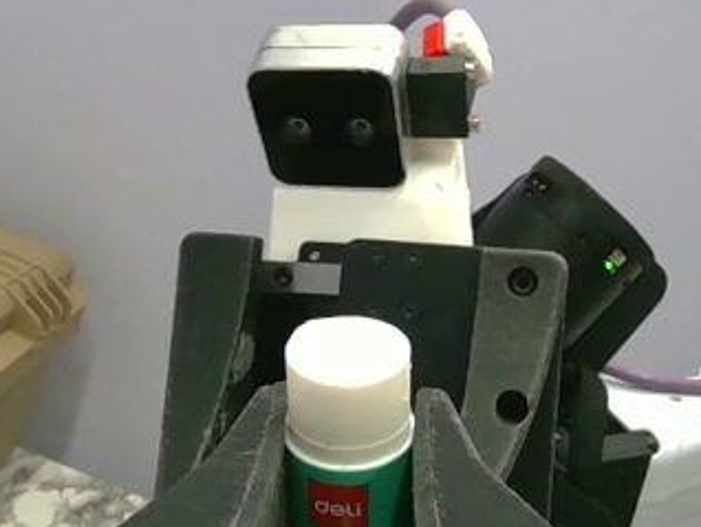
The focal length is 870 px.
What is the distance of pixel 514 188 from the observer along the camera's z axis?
12.24 inches

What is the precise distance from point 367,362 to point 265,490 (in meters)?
0.025

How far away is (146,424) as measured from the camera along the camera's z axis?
2.805ft

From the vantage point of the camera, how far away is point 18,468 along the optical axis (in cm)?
81.6

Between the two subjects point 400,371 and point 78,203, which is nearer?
point 400,371

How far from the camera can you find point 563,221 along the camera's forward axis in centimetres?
29.1

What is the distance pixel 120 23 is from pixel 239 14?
103 millimetres

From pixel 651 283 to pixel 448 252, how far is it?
123mm

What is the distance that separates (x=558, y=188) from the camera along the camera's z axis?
296 mm

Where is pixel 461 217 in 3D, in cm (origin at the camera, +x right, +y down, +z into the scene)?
(3.2, -1.3, 24.5)

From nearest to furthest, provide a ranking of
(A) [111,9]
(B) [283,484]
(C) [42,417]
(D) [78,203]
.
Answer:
1. (B) [283,484]
2. (A) [111,9]
3. (D) [78,203]
4. (C) [42,417]

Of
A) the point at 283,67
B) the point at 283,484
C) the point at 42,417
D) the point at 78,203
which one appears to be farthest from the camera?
the point at 42,417

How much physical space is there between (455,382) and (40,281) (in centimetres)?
55.0

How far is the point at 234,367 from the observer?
0.713ft

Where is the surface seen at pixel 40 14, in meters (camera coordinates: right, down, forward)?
(-0.261, -0.210, 0.752)

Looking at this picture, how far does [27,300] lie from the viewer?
67.4 centimetres

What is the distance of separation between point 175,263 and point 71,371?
0.160 meters

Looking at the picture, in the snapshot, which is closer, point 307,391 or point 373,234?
point 307,391

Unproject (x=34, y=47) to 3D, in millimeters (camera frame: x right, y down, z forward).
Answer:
(-270, -185, 761)

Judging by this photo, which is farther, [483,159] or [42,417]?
[42,417]

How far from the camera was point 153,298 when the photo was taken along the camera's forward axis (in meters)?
0.813

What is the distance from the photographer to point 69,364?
0.847 meters

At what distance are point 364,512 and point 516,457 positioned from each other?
12.6cm
